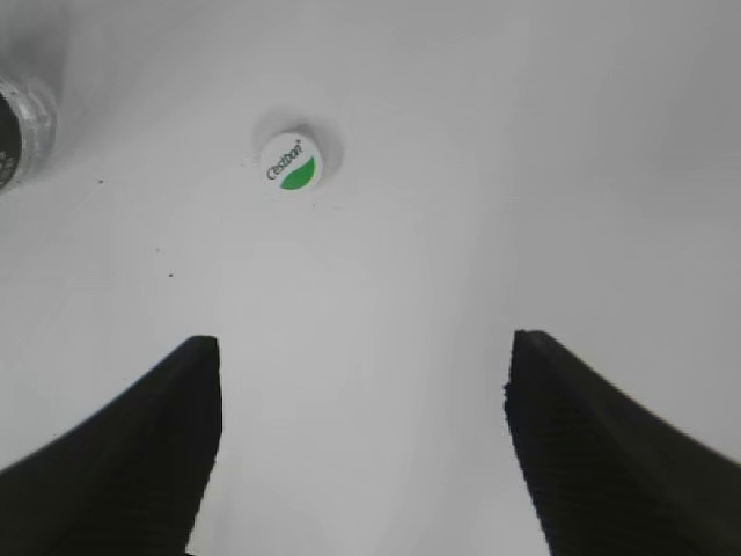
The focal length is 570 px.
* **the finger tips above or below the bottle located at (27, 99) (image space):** below
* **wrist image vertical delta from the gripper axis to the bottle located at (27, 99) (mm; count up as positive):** 32
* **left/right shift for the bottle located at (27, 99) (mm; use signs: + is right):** -147
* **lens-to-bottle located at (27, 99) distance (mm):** 253
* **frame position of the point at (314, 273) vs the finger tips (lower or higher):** higher
